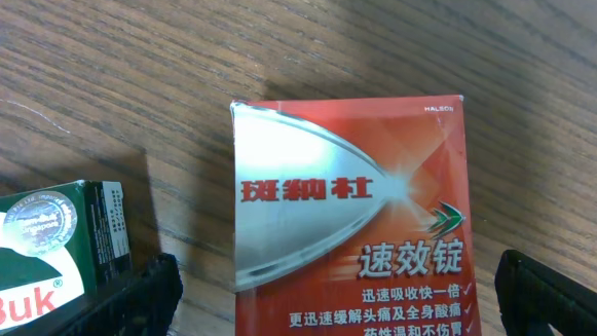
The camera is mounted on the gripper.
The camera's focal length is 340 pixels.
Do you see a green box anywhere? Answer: Yes.
